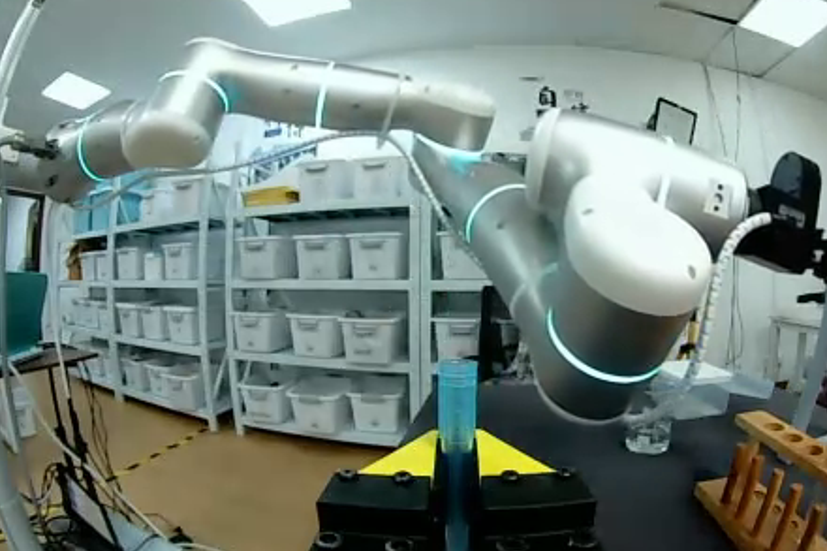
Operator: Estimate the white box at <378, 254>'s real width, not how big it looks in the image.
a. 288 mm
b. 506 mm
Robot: a
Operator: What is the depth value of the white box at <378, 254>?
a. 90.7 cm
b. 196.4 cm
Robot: b
